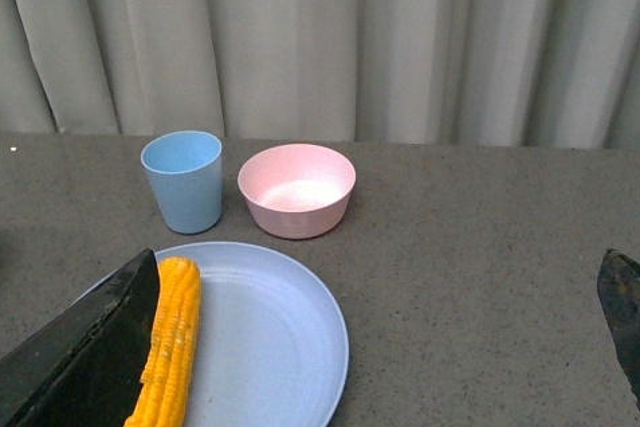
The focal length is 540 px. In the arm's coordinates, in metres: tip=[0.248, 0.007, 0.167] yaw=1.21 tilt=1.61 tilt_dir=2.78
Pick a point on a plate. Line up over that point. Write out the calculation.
Plate: at (274, 351)
Going straight down, the gripper lands: below the image
Offset right in the image ~ -0.055 m
Offset up in the image ~ 0.210 m
Image right, in the arm's axes = (cos(yaw), sin(yaw)) = (cos(1.21), sin(1.21)) = (0.353, 0.936)
Image up, in the arm's axes = (-sin(yaw), cos(yaw)) = (-0.936, 0.353)
Move = offset right * image right + offset up * image up = -0.055 * (0.353, 0.936) + 0.210 * (-0.936, 0.353) = (-0.216, 0.023) m
Goal = tip + move = (0.248, 0.007) + (-0.216, 0.023) = (0.032, 0.030) m
Distance to move = sqrt((-0.216)**2 + 0.023**2) = 0.217 m
Lined up to begin with (within 0.02 m)? 0.217 >= 0.02, so no
